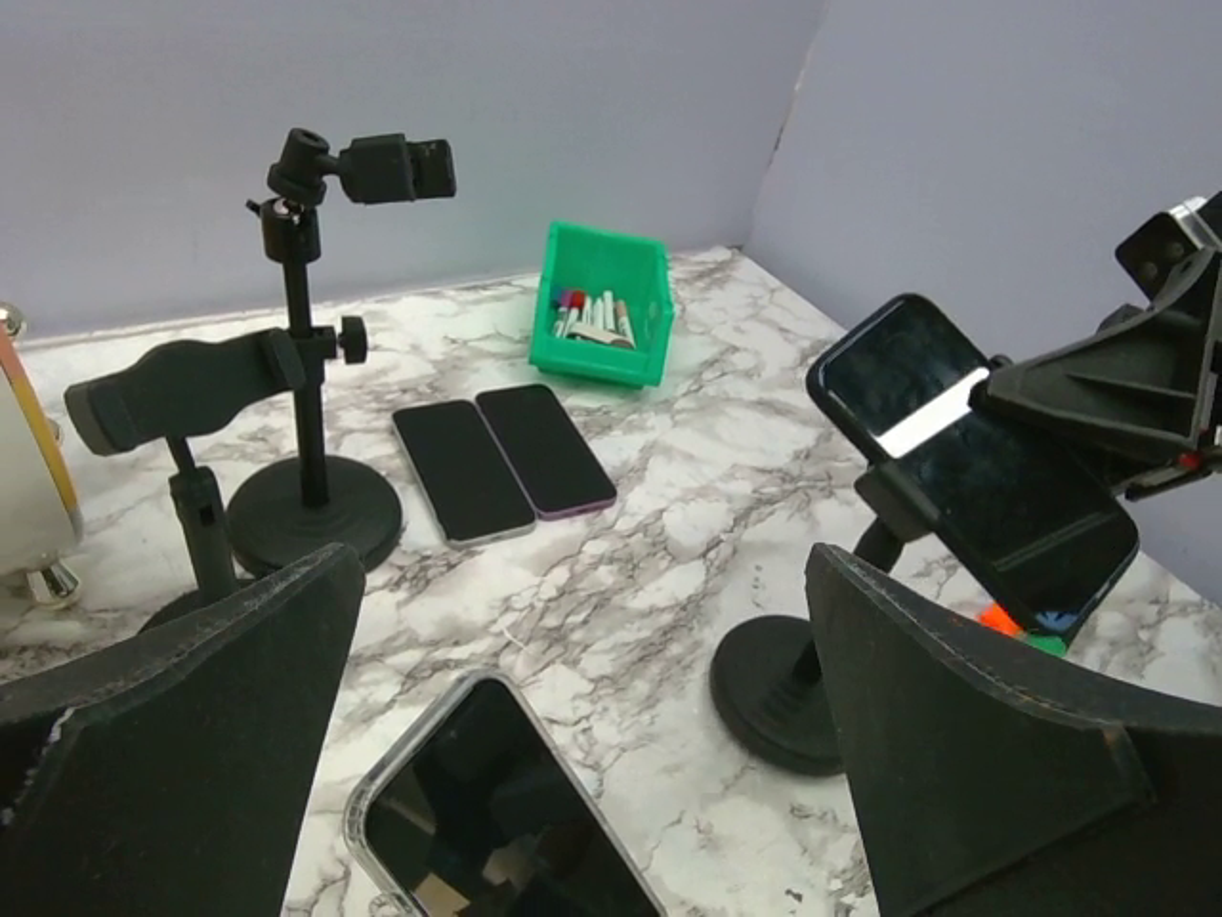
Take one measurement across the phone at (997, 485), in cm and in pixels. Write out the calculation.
Actual size ≈ 14.9 cm
Endpoints: (853, 329), (1102, 598)
Size in pixels = √((1102 − 853)² + (598 − 329)²) = 367 px
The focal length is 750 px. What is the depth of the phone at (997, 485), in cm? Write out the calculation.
Distance = focal length × actual size ÷ size in pixels = 750 × 14.9 ÷ 367 = 30.4 cm
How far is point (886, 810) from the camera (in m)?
0.107
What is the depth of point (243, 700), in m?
0.102
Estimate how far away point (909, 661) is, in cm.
9.8
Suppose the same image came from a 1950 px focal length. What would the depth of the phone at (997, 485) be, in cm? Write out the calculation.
Distance = focal length × actual size ÷ size in pixels = 1950 × 14.9 ÷ 367 = 79.2 cm
